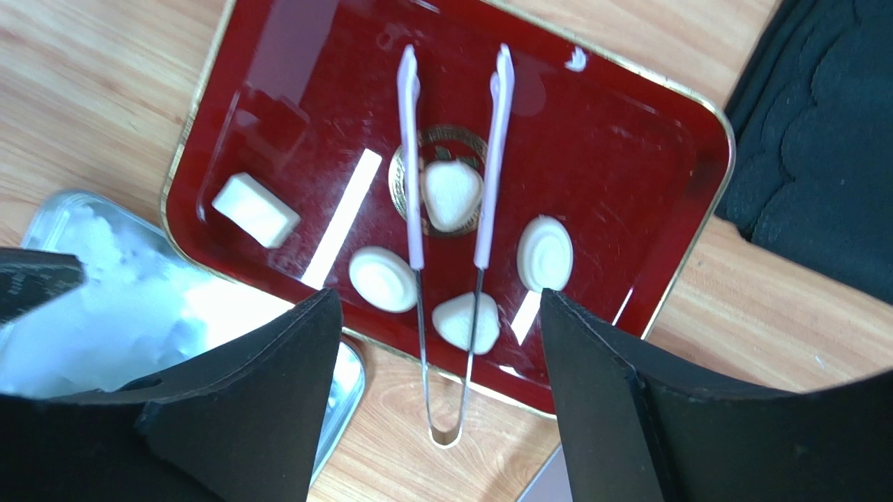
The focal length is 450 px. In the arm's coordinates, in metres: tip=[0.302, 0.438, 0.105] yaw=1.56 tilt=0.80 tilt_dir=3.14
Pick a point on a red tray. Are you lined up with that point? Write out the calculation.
Red tray: pixel (621, 145)
Spot straight below the gripper: (442, 269)
Offset right in the image: about 0.089 m
Offset up in the image: about 0.062 m
Image right, in the arm's axes = (cos(yaw), sin(yaw)) = (cos(1.56), sin(1.56)) = (0.011, 1.000)
Image up, in the arm's axes = (-sin(yaw), cos(yaw)) = (-1.000, 0.011)
Move = offset right * image right + offset up * image up = 0.089 * (0.011, 1.000) + 0.062 * (-1.000, 0.011) = (-0.061, 0.090) m
New position = tip + move = (0.302, 0.438) + (-0.061, 0.090) = (0.241, 0.528) m
Distance to move = sqrt((-0.061)^2 + 0.090^2) = 0.109 m
Lined up (within 0.02 m)? 0.109 >= 0.02, so no
